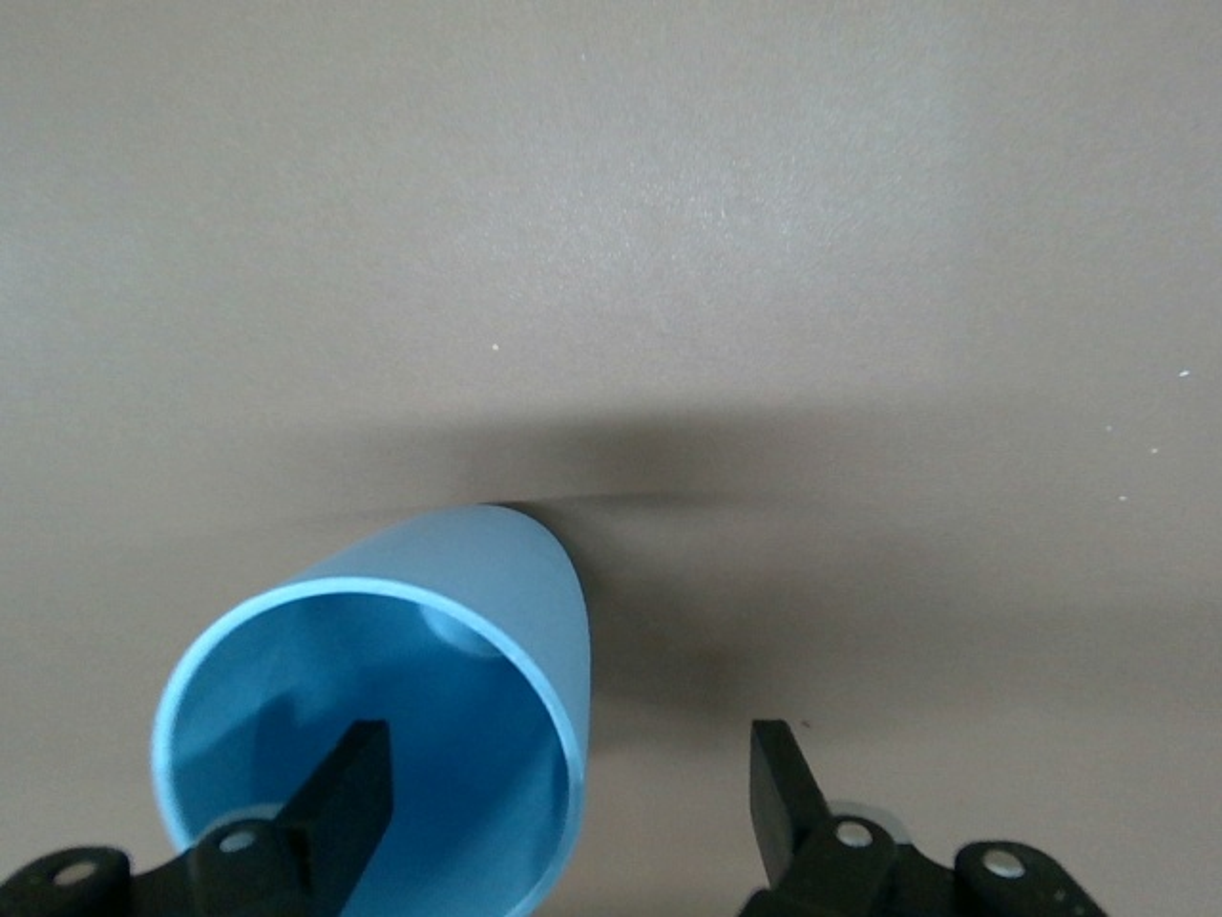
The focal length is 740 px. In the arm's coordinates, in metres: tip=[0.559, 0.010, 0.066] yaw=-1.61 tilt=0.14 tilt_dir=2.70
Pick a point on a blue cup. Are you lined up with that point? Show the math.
Blue cup: pixel (430, 644)
Spot straight below the gripper: (570, 746)
Error right in the picture ≈ -0.052 m
Error up in the picture ≈ -0.007 m (as if seen from straight overhead; perspective puts the point's pixel above the landing spot)
Picture right, in the arm's axes = (cos(yaw), sin(yaw)) = (cos(-1.61), sin(-1.61)) = (-0.039, -0.999)
Picture up, in the arm's axes = (-sin(yaw), cos(yaw)) = (0.999, -0.039)
Move = error right * picture right + error up * picture up = -0.052 * (-0.039, -0.999) + (-0.007) * (0.999, -0.039) = (-0.005, 0.052) m
New position = tip + move = (0.559, 0.010) + (-0.005, 0.052) = (0.554, 0.062) m
Length of the move = sqrt((-0.005)^2 + 0.052^2) = 0.052 m
Lined up (within 0.02 m)? 0.052 >= 0.02, so no
